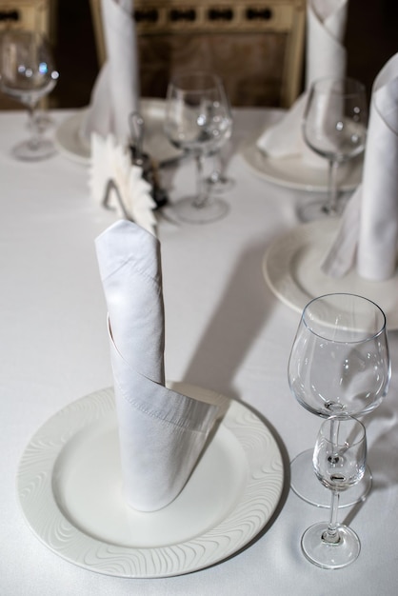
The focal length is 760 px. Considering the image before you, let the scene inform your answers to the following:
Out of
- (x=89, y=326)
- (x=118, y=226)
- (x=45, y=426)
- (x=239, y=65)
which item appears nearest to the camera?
(x=118, y=226)

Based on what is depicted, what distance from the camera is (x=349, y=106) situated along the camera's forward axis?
131cm

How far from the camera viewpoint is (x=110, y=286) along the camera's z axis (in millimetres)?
711

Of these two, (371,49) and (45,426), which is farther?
(371,49)

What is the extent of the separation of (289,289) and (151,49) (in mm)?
1160

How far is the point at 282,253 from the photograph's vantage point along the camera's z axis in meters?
1.24

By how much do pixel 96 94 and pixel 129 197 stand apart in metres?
0.42

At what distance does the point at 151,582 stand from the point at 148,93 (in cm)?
162

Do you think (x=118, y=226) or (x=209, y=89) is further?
(x=209, y=89)

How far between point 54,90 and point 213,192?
9.21ft

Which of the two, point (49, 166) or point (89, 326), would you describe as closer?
point (89, 326)

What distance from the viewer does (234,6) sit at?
202 cm

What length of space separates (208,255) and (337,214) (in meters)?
0.29

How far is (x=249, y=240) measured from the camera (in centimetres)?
132

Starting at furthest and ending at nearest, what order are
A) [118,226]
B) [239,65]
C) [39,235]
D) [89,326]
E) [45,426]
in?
[239,65] → [39,235] → [89,326] → [45,426] → [118,226]

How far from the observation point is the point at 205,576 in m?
0.75

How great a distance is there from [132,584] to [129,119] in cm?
93

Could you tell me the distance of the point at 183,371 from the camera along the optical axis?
1.03 metres

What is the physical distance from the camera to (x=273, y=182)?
4.79 ft

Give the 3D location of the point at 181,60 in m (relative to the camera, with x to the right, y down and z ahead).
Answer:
(-0.05, -0.65, 2.09)

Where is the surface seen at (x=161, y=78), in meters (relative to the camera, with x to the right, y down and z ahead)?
(-0.10, -0.60, 2.10)

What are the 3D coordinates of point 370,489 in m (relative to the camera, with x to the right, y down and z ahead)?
(0.19, 0.21, 0.84)

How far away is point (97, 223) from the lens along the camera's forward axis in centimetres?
138
